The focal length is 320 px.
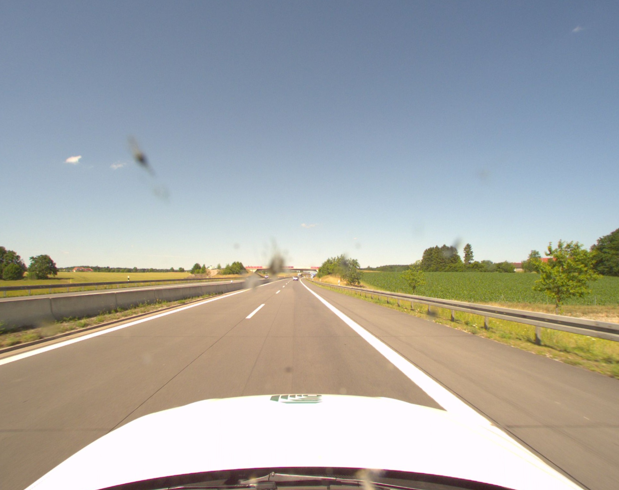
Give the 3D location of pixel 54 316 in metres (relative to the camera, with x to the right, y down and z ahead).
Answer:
(-8.06, 2.23, 9.34)

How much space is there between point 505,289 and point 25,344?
274 feet

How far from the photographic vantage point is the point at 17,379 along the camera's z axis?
4349 mm

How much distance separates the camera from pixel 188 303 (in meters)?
18.1

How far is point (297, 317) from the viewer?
11741 millimetres

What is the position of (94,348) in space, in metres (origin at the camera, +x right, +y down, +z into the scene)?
(-4.65, 2.20, 6.38)

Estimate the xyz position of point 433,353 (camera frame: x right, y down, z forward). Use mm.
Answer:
(2399, 2101, 6122)

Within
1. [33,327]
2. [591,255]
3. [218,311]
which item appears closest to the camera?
[33,327]

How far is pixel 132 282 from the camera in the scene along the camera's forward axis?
121 feet

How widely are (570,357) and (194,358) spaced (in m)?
6.84

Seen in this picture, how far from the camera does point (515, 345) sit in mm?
7111

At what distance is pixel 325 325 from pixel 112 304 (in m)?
9.08

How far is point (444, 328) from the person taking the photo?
9.18 metres

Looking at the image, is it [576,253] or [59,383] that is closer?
[59,383]

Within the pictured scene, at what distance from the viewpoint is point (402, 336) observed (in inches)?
308

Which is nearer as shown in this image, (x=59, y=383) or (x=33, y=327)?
(x=59, y=383)

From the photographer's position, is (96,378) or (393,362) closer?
(96,378)

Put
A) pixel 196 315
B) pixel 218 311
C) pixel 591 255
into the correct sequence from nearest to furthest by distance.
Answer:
1. pixel 196 315
2. pixel 218 311
3. pixel 591 255

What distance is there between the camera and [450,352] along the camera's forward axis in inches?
243

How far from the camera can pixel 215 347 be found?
21.6 feet

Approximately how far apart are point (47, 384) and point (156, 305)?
36.5 feet

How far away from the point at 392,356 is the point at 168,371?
400 cm

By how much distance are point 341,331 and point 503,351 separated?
3.76 m
